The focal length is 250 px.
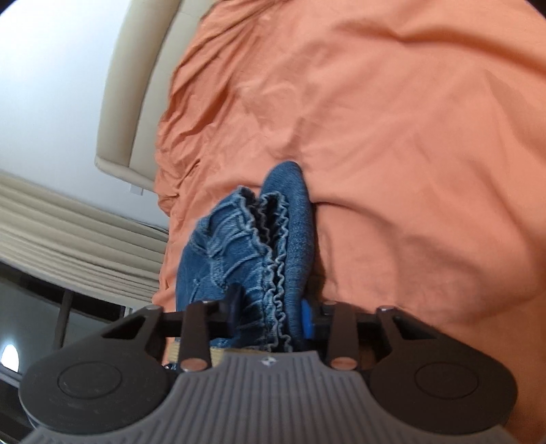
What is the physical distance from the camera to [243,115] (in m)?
0.39

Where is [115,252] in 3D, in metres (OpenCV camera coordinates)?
(-1.002, 0.151, 1.418)

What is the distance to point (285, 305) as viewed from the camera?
0.11 meters

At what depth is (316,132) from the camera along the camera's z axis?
17.7 cm

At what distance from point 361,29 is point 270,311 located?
0.21 meters

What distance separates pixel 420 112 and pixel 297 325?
11.7cm

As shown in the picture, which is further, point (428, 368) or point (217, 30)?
point (217, 30)

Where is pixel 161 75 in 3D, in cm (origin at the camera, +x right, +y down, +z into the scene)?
(-46.1, -65.1, 86.2)

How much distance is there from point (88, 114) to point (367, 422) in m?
1.54

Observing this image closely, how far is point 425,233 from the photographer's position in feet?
0.28

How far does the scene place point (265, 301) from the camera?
0.12 metres

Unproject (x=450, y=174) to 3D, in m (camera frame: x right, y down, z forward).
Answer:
(0.072, -0.022, 0.081)

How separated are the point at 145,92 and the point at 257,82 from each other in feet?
2.89

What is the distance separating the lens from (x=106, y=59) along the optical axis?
0.80 metres

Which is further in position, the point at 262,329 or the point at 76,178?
the point at 76,178

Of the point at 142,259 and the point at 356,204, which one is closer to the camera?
the point at 356,204

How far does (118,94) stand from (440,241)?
1.29m

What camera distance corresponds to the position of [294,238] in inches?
5.14

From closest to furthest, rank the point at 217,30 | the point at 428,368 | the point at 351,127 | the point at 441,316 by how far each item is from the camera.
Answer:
the point at 428,368
the point at 441,316
the point at 351,127
the point at 217,30

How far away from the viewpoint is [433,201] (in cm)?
8.6

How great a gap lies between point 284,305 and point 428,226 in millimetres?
72

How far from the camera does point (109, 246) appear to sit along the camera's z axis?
1.42 meters

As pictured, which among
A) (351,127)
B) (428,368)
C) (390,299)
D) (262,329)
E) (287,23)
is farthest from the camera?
(287,23)
